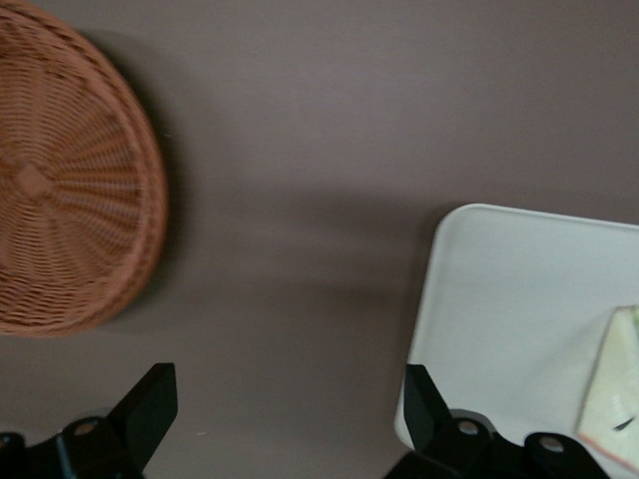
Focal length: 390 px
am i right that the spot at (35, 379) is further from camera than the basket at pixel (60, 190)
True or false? True
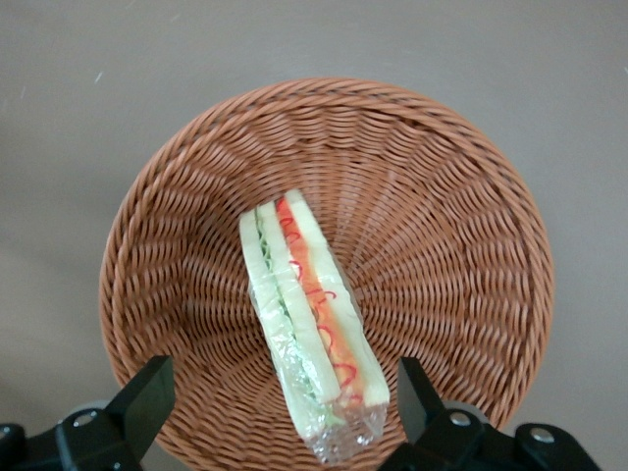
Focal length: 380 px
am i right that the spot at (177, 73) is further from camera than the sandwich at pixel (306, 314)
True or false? True
